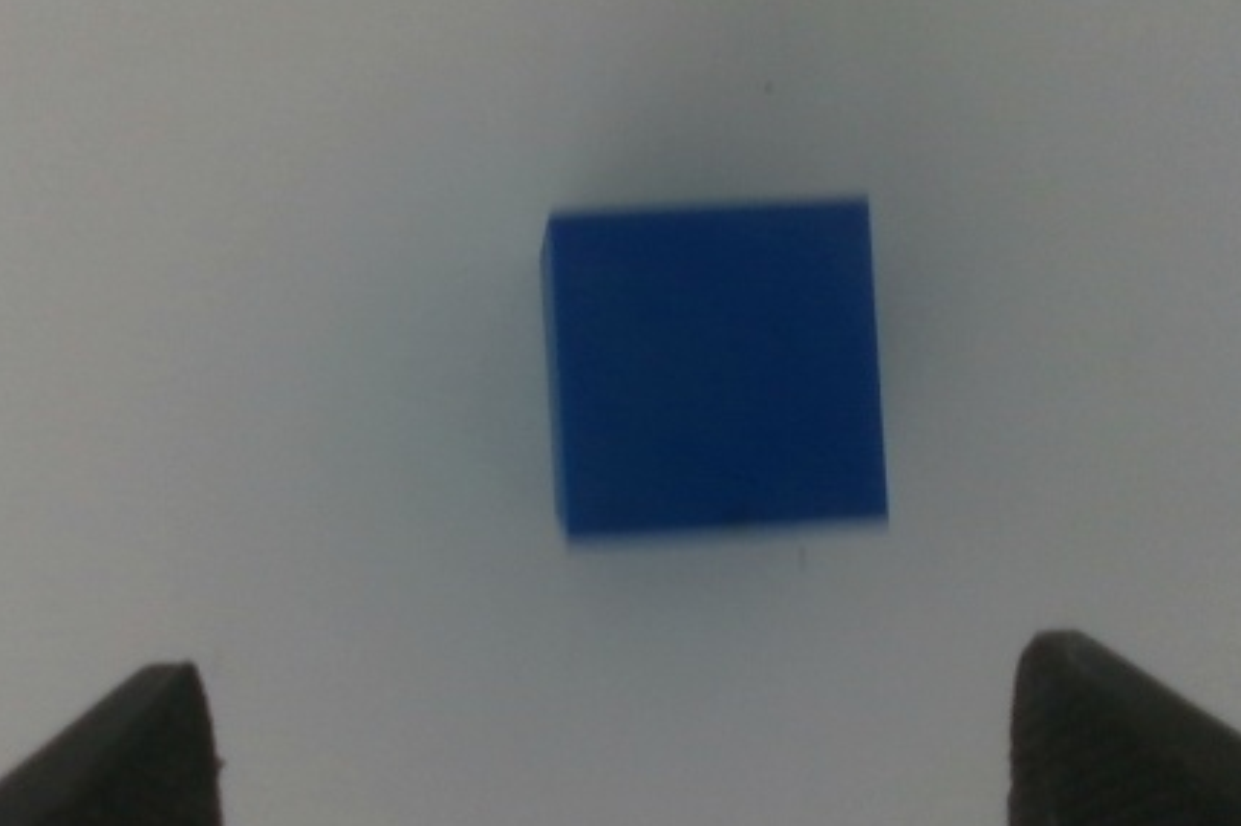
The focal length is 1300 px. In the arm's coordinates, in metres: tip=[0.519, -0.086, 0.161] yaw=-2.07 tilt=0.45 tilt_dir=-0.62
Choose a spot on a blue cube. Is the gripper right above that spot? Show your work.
Blue cube: at (714, 365)
Going straight down, the gripper lands at: (579, 609)
Gap right in the picture ≈ 0.021 m
Gap up in the picture ≈ 0.041 m
Picture right, in the arm's axes = (cos(yaw), sin(yaw)) = (cos(-2.07), sin(-2.07)) = (-0.479, -0.878)
Picture up, in the arm's axes = (-sin(yaw), cos(yaw)) = (0.878, -0.479)
Move = gap right · picture right + gap up · picture up = 0.021 · (-0.479, -0.878) + 0.041 · (0.878, -0.479) = (0.026, -0.038) m
New position = tip + move = (0.519, -0.086) + (0.026, -0.038) = (0.545, -0.124) m
Distance to move = √(0.026² + (-0.038)²) = 0.046 m
Lined up (within 0.02 m)? 0.046 ≥ 0.02, so no
